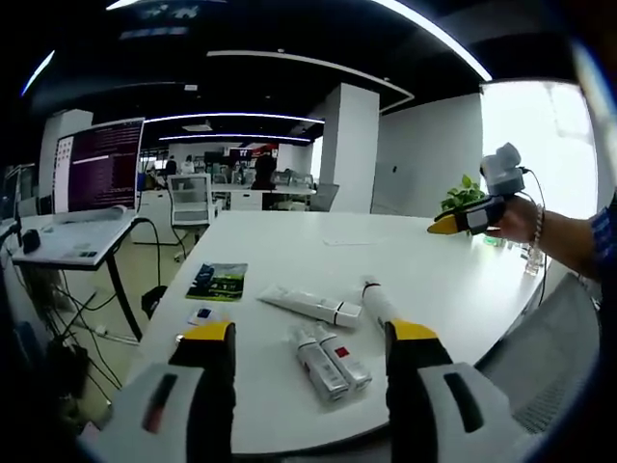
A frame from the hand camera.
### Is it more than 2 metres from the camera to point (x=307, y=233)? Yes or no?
No

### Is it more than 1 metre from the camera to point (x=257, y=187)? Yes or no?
Yes

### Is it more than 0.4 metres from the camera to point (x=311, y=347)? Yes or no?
No

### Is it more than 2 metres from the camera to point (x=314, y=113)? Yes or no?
Yes

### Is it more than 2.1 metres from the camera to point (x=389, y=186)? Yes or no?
Yes

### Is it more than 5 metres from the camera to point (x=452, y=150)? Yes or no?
No

